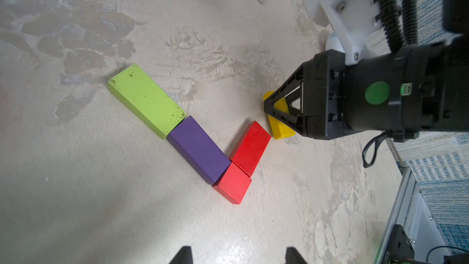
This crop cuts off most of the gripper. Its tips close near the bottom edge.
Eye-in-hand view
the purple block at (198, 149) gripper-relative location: left: 4 centimetres, then up: 1 centimetre, then forward: 9 centimetres
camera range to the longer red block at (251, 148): 21 centimetres
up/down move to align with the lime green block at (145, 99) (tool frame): up: 6 centimetres
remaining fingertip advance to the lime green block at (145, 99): 10 centimetres
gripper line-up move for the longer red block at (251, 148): right: 1 centimetre, then up: 0 centimetres
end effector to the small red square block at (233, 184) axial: 9 centimetres
